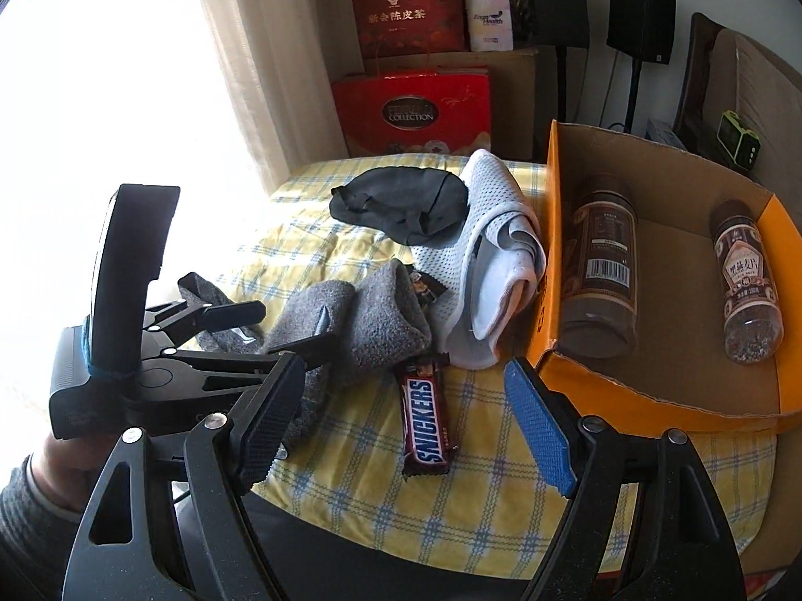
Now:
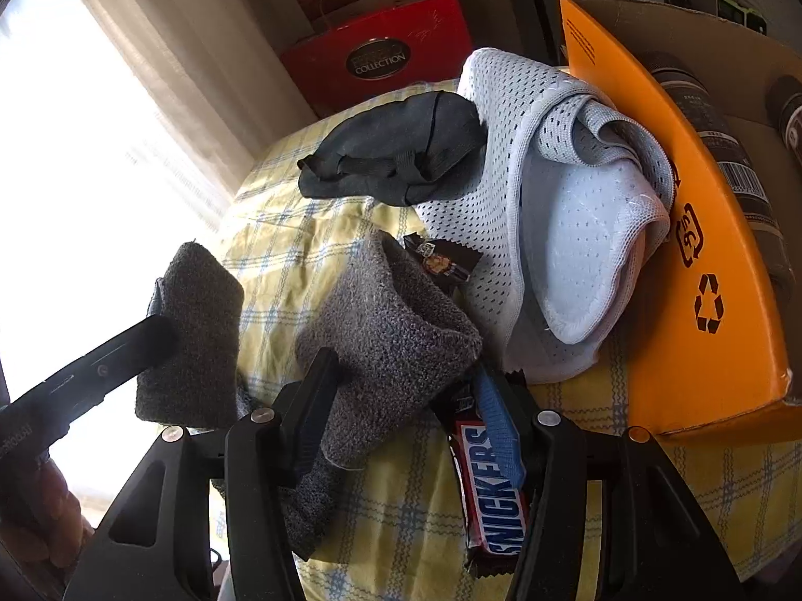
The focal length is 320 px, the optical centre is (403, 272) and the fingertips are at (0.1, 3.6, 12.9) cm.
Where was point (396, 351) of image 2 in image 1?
[384, 330]
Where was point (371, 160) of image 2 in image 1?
[389, 207]
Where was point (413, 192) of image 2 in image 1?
[413, 238]
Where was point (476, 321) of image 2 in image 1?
[432, 324]
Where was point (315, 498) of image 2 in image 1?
[306, 413]
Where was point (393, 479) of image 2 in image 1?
[361, 408]
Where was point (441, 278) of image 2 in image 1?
[419, 296]
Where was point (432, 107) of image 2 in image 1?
[440, 183]
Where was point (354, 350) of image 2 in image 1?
[360, 323]
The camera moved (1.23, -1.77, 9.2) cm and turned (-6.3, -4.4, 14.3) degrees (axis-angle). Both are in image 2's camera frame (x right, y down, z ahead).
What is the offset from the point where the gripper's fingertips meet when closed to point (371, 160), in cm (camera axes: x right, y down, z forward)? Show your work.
In image 1: (389, 207)
Lens distortion: small
Corrected for the turn = (389, 207) rotated by (6.3, 4.4, -14.3) degrees = (393, 173)
Disparity in x = 393 - 371 = 22 px
Pixels from centre = 393 - 403 = -10 px
Depth = (focal length * move right - pixels from centre * move ahead) / disparity = (320 * 1.23 - (-10) * 9.2) / 22 = (393.6 - (-92)) / 22 = 485.6 / 22 = 22.1 cm
Right of the camera: about -2.4 cm
Down from the camera: about -8.1 cm
From the fingertips = (right, down, depth) - fingertips = (-2.4, -8.1, 22.1) - (0.1, 3.6, 12.9) = (-2.5, -11.7, 9.2) cm
Is that point where the fingertips would close? no
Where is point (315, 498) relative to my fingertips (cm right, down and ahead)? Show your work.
In image 1: (306, 413)
Lens distortion: too large to triangulate
Depth by eye: about 11.4 cm
Right of the camera: about -4.0 cm
Down from the camera: about 10.2 cm
From the fingertips = (right, down, depth) - fingertips = (-4.0, 10.2, 11.4) - (0.1, 3.6, 12.9) = (-4.1, 6.6, -1.5) cm
Is that point where the fingertips would close? no
